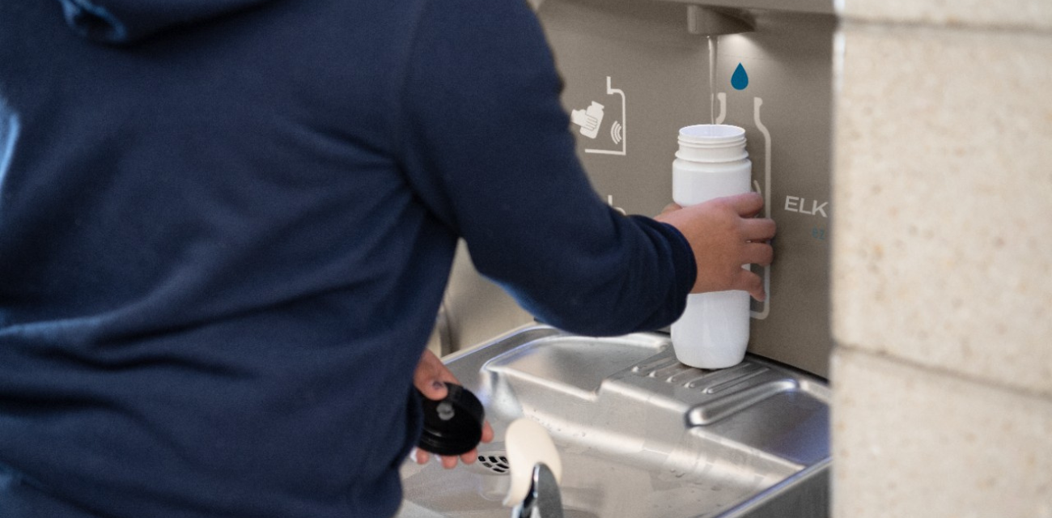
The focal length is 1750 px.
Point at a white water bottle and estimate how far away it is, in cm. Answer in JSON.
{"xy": [695, 185], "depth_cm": 156.8}
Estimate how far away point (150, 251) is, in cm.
115.6
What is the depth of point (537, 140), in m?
1.184
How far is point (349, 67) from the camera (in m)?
1.125
